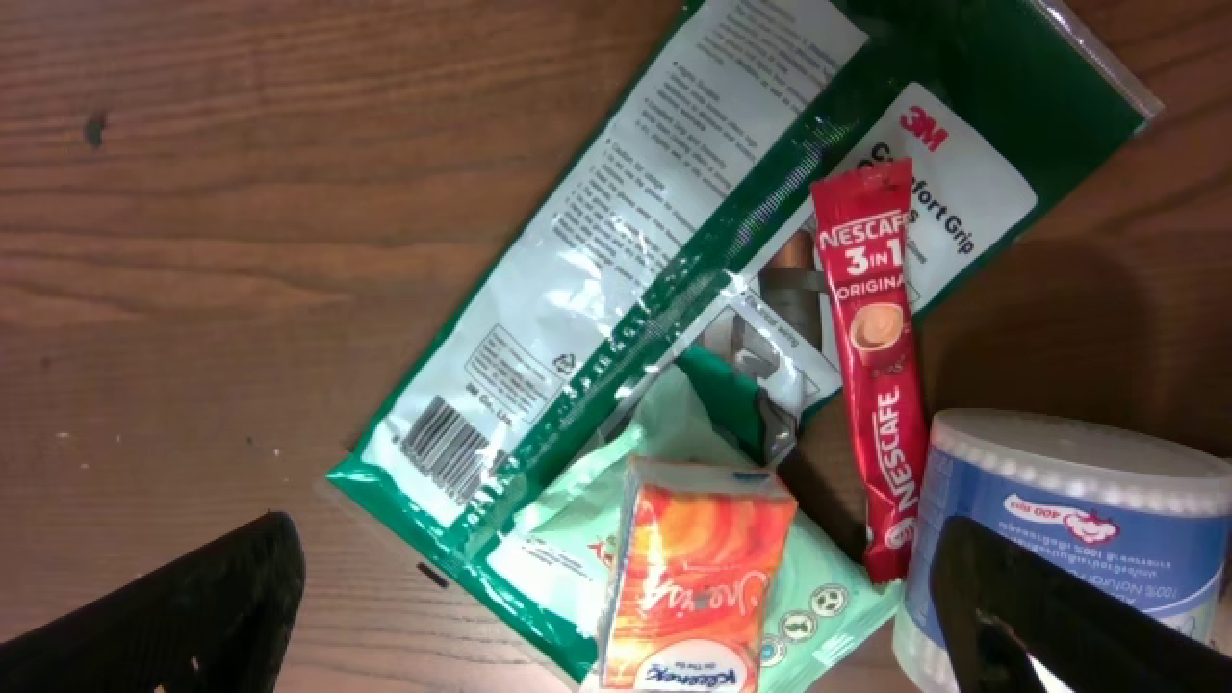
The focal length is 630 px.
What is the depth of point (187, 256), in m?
0.271
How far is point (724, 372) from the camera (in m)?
0.218
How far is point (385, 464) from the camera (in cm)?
25.5
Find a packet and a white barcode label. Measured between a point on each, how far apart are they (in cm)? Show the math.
Packet: pixel (861, 199), depth ≈ 19.2 cm
White barcode label: pixel (447, 449), depth ≈ 24.7 cm
Difference in the image plane ≈ 16.6 cm
Depth difference = 24.7 − 19.2 = 5.5 cm
Distance = √(difference in the image plane² + depth difference²) = √(16.6² + 5.5²) = 17.5 cm
